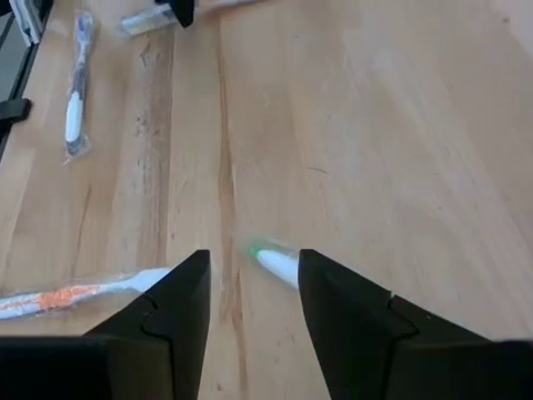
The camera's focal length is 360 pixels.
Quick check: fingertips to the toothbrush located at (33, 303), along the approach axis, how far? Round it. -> I'd say 0.11 m.
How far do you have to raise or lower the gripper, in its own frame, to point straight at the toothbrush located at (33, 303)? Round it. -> Shift 0.10 m down.
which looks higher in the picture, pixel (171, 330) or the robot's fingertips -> The robot's fingertips are higher in the picture.
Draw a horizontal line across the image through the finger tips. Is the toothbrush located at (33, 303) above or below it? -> In the image, the toothbrush located at (33, 303) is below the finger tips.
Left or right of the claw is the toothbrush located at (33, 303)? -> For the toothbrush located at (33, 303), it's left.
